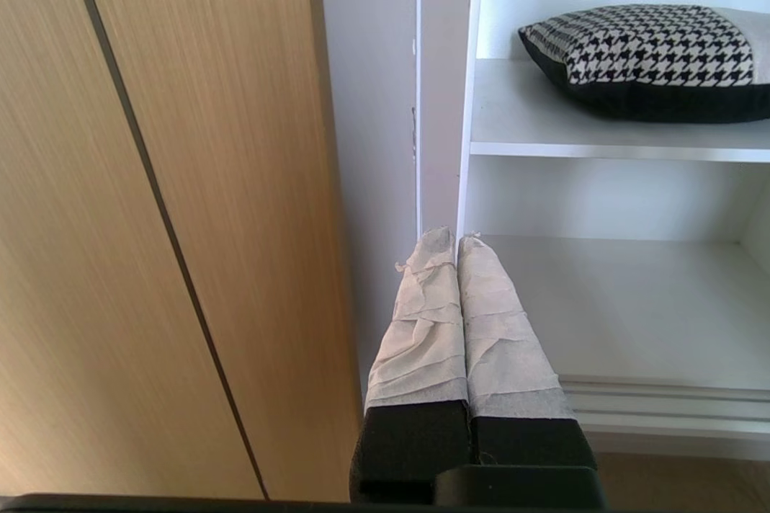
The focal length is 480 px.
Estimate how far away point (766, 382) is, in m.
0.872
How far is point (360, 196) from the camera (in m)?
0.536
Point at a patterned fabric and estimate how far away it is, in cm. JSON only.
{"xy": [670, 45], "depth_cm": 58.4}
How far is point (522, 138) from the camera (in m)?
0.630
